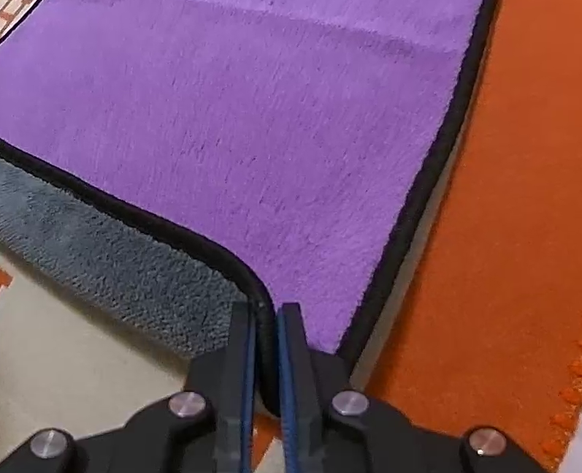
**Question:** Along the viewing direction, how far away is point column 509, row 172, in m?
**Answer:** 0.163 m

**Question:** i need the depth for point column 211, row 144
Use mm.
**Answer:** 186 mm

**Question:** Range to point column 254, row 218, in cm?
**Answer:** 17.1 cm

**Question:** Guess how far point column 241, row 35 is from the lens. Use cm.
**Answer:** 20.4 cm

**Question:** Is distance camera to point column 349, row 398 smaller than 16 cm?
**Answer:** Yes

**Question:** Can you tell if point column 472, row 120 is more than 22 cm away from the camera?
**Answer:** No

